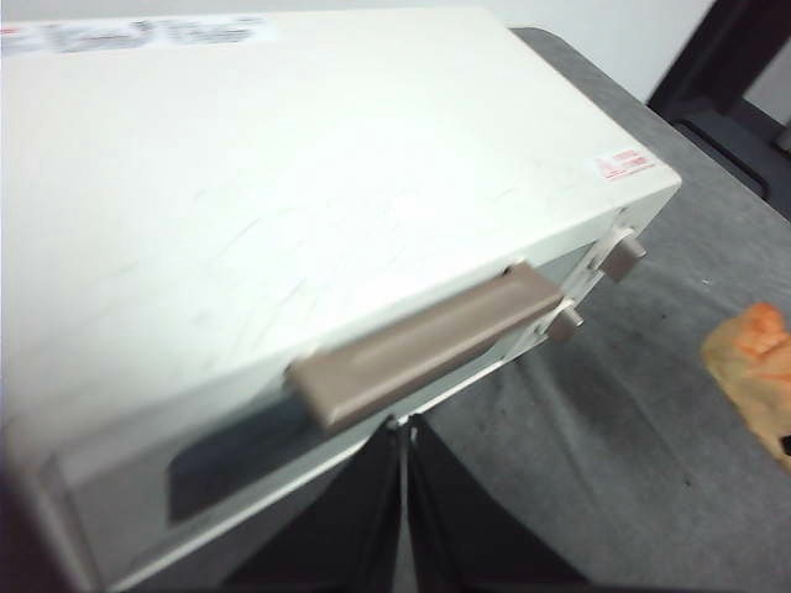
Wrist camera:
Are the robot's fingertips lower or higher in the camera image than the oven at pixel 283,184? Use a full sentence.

In the camera image, the robot's fingertips appear lower than the oven at pixel 283,184.

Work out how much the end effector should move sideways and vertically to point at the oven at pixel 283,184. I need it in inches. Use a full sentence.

To face the oven at pixel 283,184 head-on, the hand should translate 2.0 inches to the left and 1.3 inches up.

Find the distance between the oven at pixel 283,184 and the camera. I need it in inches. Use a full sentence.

The distance between the camera and the oven at pixel 283,184 comes out to 9.4 inches.

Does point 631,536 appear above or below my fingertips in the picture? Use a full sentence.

Point 631,536 appears below the fingertips in the picture.

